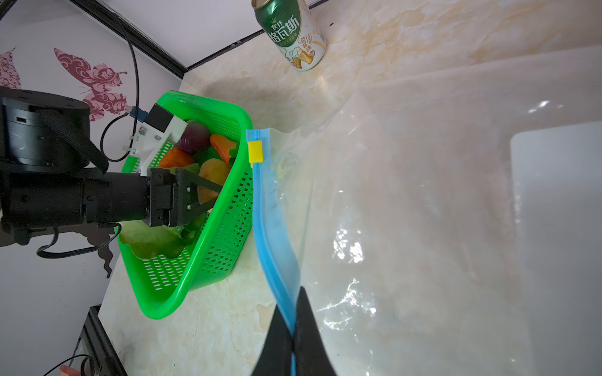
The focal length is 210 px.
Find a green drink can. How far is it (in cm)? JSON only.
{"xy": [283, 17], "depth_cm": 27.4}
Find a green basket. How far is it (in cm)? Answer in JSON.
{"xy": [164, 278], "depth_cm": 30.7}
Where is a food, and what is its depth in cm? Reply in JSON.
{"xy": [193, 141], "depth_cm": 41.5}
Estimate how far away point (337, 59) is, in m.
0.321
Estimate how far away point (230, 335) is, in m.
0.290
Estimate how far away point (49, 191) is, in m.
0.205
